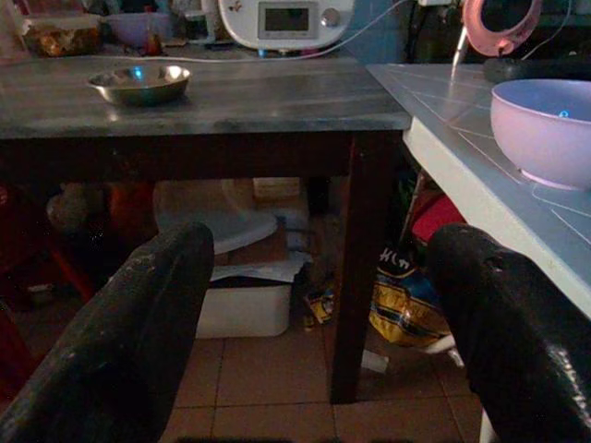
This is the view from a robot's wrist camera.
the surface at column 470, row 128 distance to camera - 42.0 centimetres
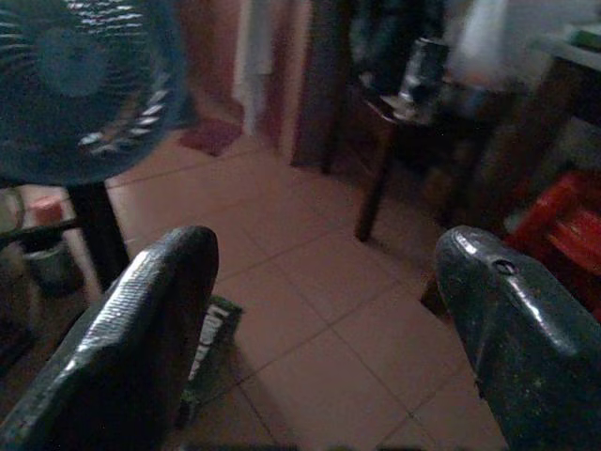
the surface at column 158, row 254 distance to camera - 7.6 centimetres
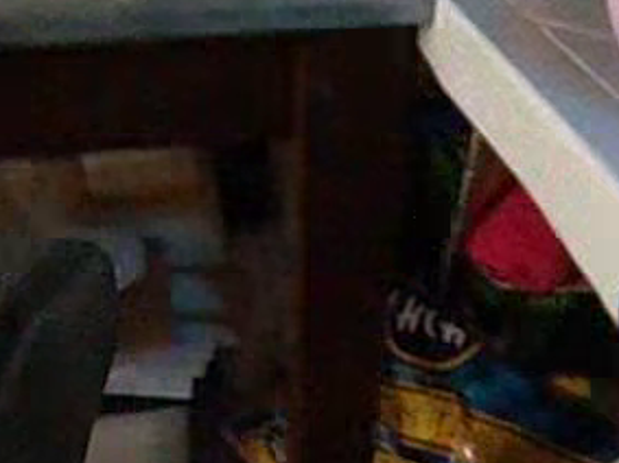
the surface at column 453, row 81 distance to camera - 43.3 centimetres
